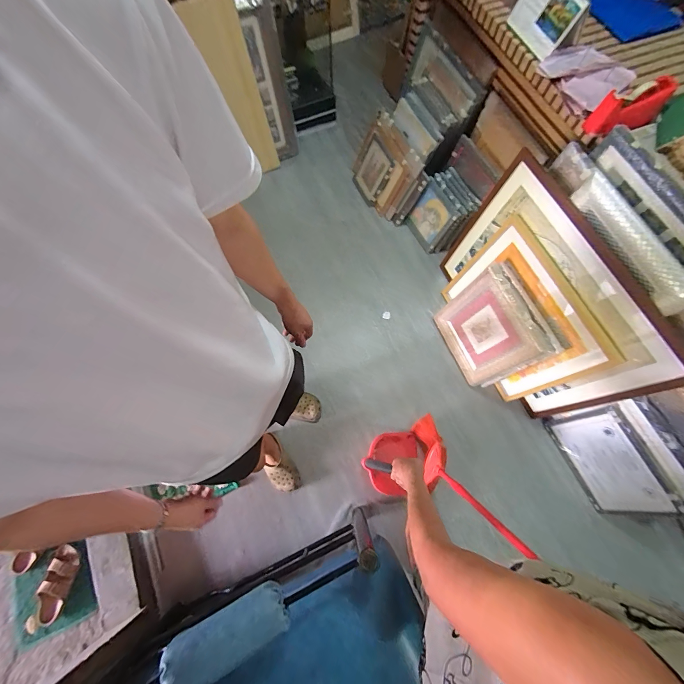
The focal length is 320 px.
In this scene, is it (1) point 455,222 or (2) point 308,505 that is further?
(1) point 455,222

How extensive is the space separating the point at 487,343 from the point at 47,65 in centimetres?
132.9

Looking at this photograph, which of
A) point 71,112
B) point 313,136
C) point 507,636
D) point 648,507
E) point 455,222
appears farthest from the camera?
point 313,136

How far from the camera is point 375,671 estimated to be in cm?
77.0

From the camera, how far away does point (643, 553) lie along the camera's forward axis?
45.59 inches

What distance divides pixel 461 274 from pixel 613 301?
58.4 centimetres

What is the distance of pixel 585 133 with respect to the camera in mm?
946

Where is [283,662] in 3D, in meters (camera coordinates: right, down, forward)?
(-0.148, 0.817, 0.810)

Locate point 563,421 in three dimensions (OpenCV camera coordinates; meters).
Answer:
(0.876, 0.313, 1.262)

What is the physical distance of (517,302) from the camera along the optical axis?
1108 mm

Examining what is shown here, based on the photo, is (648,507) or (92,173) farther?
(648,507)

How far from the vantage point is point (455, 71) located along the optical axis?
138.9 cm

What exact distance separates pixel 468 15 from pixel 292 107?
0.872 meters

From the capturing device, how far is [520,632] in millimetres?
284

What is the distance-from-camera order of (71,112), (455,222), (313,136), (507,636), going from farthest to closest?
1. (313,136)
2. (455,222)
3. (507,636)
4. (71,112)

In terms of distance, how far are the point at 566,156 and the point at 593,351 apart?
605 mm

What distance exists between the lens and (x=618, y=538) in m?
1.192

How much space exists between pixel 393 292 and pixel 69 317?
4.729ft

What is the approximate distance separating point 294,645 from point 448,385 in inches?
39.79

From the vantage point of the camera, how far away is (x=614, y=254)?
0.885 metres

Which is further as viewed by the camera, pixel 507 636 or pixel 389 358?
pixel 389 358

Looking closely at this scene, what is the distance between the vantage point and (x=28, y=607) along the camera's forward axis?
1.145m

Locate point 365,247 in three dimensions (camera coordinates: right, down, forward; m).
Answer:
(0.122, -0.485, 1.639)
